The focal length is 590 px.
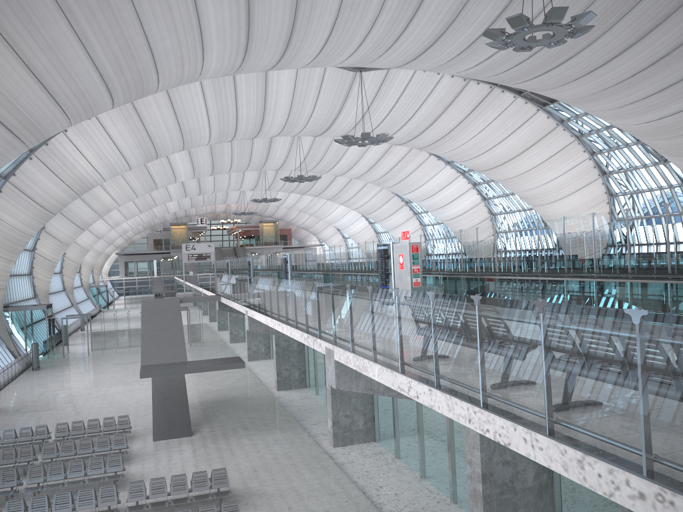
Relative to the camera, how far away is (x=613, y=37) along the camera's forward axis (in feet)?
95.9

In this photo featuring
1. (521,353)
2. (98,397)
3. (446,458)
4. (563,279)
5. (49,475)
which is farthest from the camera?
(98,397)

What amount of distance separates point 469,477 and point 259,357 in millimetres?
29607

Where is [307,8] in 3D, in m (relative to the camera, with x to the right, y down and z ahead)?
(-1.40, -10.33, 24.65)

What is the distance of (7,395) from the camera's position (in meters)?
31.8

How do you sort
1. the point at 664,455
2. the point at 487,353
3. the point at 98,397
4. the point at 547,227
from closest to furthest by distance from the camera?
1. the point at 664,455
2. the point at 487,353
3. the point at 547,227
4. the point at 98,397

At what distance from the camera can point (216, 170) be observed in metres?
62.4

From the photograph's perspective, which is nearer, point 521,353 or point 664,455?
point 664,455

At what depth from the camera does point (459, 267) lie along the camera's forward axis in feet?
60.9

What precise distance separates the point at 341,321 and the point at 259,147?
52.1 metres

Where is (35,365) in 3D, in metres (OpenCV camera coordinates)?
(-20.44, 7.27, 39.46)

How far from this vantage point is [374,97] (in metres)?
43.3

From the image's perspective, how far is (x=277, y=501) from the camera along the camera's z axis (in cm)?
1599

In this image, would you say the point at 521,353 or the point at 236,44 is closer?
the point at 521,353

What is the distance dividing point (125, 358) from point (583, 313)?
142 feet

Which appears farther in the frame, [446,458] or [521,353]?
[446,458]

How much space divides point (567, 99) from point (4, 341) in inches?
1591

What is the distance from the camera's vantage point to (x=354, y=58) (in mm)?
30787

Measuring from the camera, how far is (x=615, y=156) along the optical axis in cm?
4677

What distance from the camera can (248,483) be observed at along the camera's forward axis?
17.3m

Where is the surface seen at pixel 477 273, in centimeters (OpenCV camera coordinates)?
(391, 51, 1695)

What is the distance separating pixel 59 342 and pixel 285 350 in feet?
77.5

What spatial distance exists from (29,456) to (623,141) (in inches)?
1701
